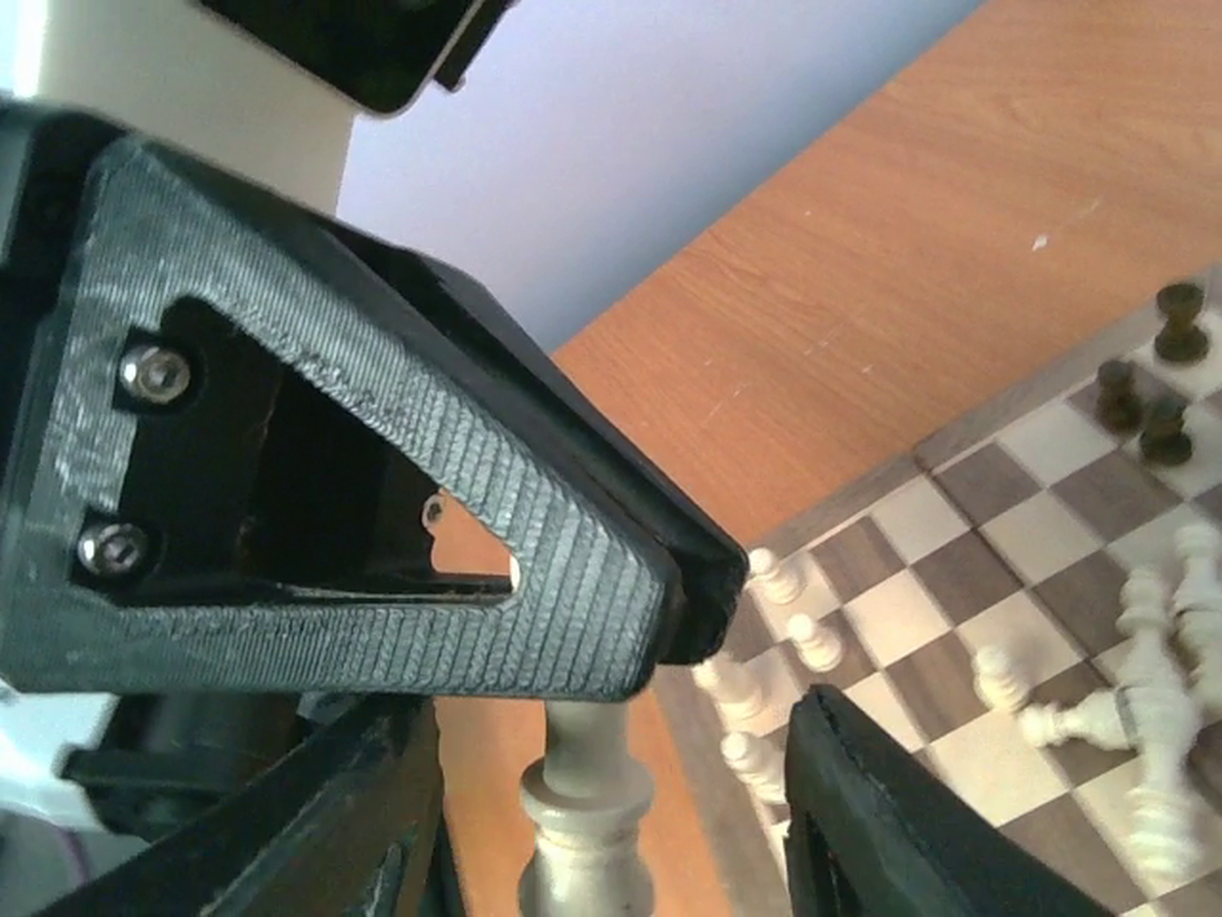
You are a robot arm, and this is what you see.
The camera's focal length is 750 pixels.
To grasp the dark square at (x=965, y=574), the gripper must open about 2.7 cm.
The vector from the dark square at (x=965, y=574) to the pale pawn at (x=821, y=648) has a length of 5.9 cm.
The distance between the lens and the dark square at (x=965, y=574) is 27.5 cm.
